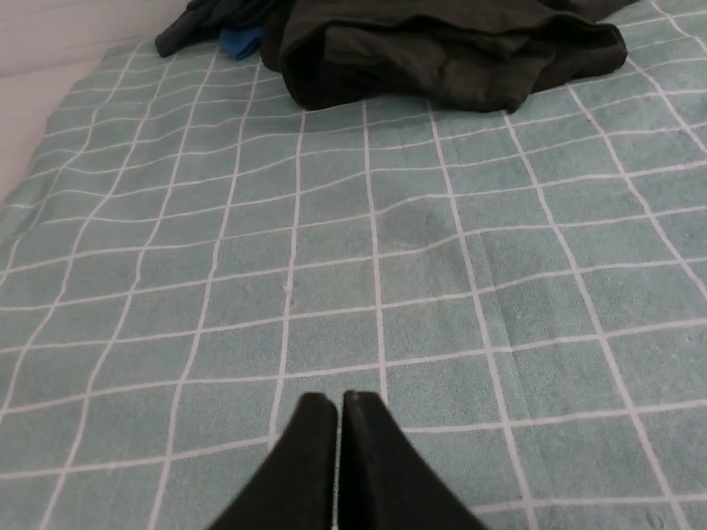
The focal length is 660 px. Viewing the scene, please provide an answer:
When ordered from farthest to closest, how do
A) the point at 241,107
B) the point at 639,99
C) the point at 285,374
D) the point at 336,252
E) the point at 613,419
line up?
1. the point at 241,107
2. the point at 639,99
3. the point at 336,252
4. the point at 285,374
5. the point at 613,419

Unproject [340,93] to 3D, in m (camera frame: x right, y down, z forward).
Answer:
(-0.010, -0.133, 0.519)

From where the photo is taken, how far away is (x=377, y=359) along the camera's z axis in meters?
0.30

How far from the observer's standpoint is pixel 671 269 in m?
0.32

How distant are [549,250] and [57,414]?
0.834ft

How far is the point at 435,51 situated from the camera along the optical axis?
475mm

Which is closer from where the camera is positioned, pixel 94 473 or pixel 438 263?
pixel 94 473

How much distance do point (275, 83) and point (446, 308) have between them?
0.33m

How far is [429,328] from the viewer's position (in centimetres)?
31.5

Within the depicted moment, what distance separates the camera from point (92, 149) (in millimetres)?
543

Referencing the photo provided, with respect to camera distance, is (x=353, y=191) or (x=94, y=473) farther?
(x=353, y=191)

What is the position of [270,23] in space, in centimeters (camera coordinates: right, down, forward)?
(-7.7, -22.4, 61.8)

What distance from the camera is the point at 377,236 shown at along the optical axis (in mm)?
376

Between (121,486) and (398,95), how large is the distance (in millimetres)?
350

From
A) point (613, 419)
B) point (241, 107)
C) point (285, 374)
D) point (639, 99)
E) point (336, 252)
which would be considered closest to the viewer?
point (613, 419)

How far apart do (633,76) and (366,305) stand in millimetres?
265

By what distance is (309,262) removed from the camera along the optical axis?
14.59 inches

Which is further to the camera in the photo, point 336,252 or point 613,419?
point 336,252

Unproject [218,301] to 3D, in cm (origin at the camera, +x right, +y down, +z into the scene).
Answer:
(-7.4, 2.0, 36.0)

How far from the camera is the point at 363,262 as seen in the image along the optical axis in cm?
36.2

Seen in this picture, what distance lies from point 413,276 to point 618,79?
0.749 ft

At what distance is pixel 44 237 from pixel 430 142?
0.873ft

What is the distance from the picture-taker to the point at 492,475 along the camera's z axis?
0.823 ft
